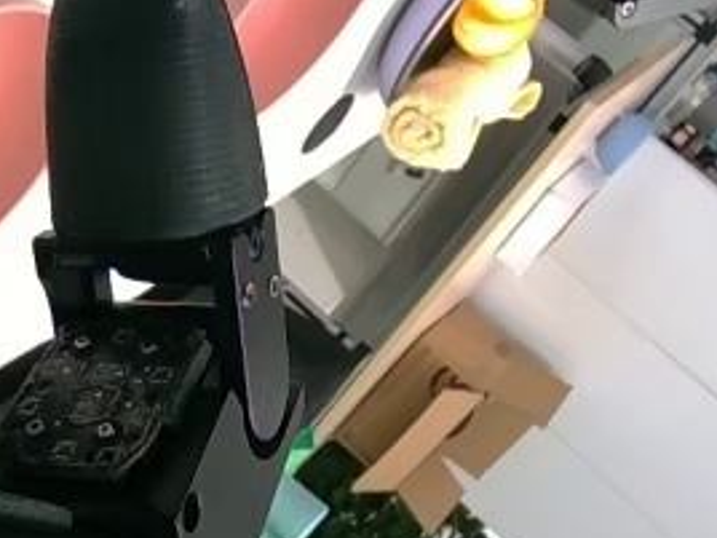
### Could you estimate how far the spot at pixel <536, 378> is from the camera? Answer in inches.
Roughly 92.2 in

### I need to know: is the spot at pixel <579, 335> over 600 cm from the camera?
Nope

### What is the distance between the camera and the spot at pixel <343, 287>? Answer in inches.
Roughly 97.1 in

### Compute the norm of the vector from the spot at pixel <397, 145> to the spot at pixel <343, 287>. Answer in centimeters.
Roughly 170.6 cm

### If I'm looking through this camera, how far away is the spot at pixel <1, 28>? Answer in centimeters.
Roughly 31.5 cm

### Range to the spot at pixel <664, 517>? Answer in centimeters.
Roughly 237.1 cm

